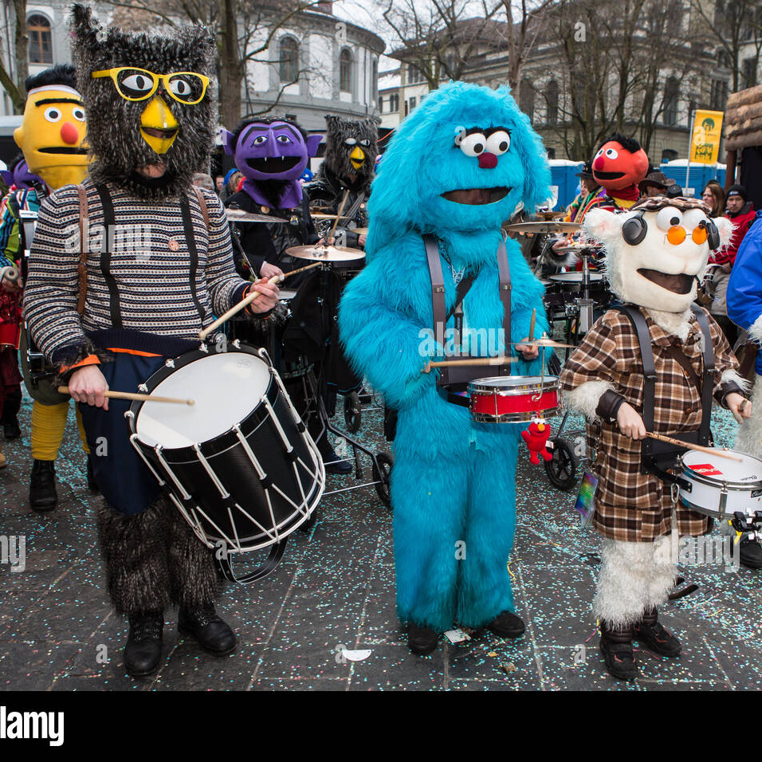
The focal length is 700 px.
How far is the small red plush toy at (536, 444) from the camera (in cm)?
274.0
